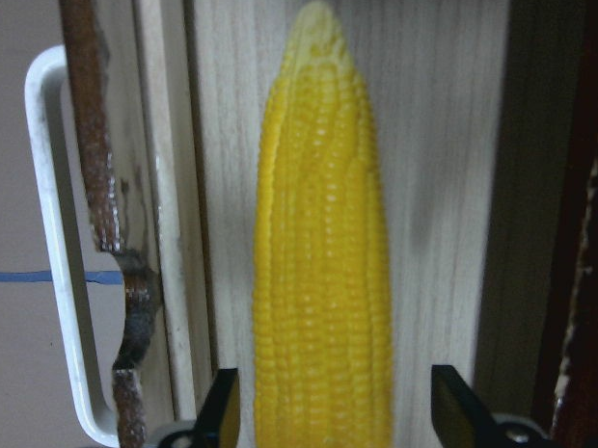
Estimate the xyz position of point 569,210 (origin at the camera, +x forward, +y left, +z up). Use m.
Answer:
(0.126, -0.076, 0.004)

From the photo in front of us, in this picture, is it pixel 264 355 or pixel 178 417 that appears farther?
pixel 178 417

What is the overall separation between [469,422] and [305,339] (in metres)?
0.057

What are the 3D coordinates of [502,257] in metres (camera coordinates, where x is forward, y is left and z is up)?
(0.197, -0.089, -0.015)

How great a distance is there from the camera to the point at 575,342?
0.130m

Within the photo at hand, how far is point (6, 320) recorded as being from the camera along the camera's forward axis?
0.335 meters

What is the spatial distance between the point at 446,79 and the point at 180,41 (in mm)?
105

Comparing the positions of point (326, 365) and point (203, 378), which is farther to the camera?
point (203, 378)

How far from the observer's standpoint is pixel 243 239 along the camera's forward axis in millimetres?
201

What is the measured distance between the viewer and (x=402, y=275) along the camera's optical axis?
0.647ft

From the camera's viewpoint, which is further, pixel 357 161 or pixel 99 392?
pixel 99 392

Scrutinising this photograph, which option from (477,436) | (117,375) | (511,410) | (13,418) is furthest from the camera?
(13,418)

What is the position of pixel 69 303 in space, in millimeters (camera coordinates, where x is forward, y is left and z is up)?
(181, 93, -32)

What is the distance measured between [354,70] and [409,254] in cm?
8.1

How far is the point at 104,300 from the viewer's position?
0.338 m

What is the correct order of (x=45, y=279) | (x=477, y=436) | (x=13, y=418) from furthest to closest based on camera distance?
1. (x=13, y=418)
2. (x=45, y=279)
3. (x=477, y=436)

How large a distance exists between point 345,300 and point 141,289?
71 mm

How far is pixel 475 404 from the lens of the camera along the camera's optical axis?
12.3 cm

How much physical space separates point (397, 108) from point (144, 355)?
0.437 ft

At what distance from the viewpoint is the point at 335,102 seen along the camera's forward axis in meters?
0.155

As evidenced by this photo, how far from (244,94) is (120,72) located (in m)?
0.063

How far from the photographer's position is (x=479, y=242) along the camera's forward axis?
0.195 m

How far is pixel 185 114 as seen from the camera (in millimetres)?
176
